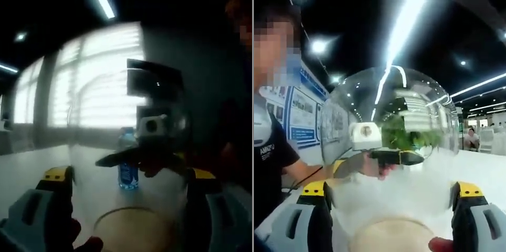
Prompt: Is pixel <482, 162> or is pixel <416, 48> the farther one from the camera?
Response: Pixel <416, 48>

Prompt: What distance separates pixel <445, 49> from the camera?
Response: Roughly 179 centimetres

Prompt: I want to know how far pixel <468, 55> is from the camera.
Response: Roughly 164 centimetres

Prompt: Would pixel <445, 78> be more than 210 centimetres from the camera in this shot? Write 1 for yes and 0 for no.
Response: 1

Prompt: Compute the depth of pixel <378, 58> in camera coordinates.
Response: Roughly 251 centimetres

